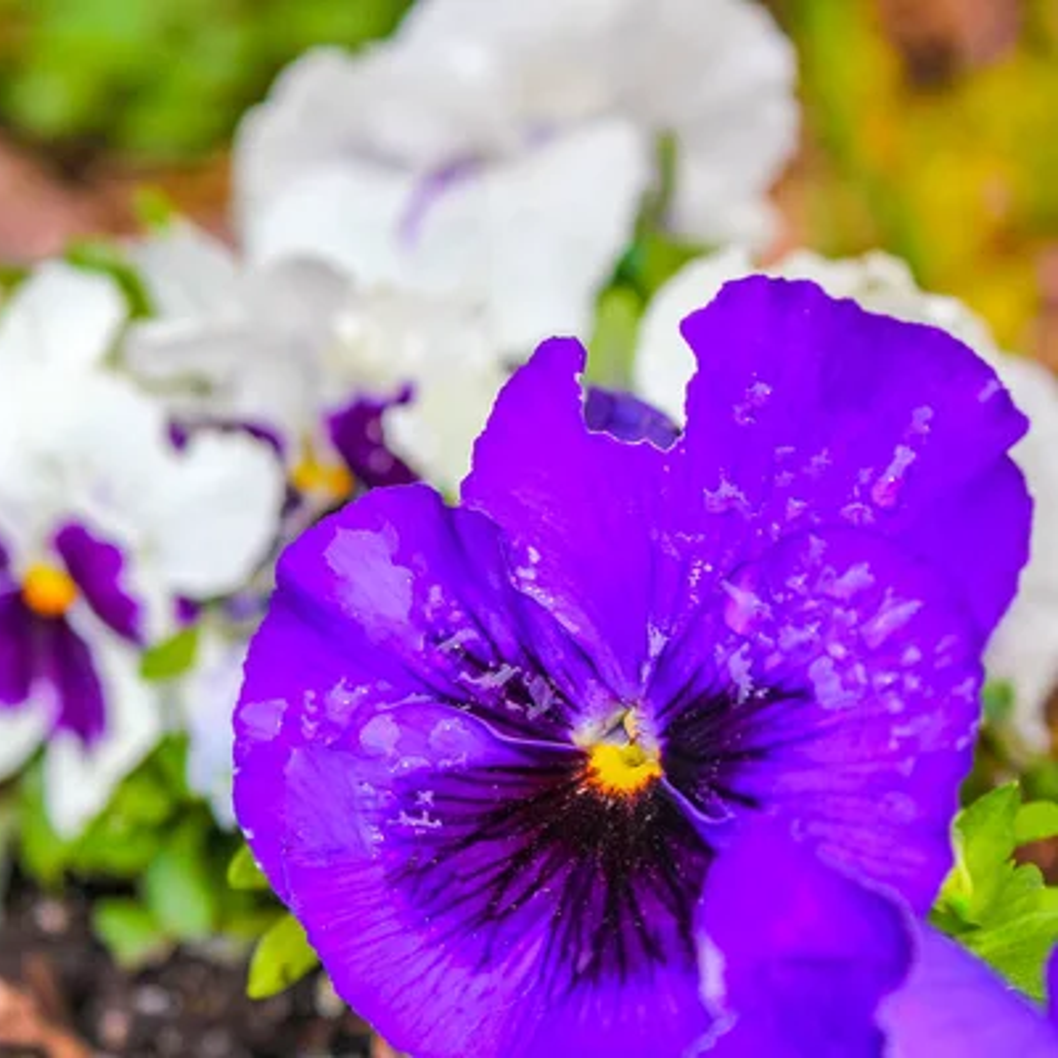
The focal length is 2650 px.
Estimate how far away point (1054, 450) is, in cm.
26.4
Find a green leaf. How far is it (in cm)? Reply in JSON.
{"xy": [982, 853], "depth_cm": 23.4}
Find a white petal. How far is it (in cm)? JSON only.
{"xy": [538, 234], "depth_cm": 30.3}
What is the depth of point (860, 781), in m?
0.21
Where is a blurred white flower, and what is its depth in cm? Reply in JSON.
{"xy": [54, 562], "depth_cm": 32.2}
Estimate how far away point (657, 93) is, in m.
0.33
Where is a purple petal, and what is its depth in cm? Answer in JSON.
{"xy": [829, 704], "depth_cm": 21.7}
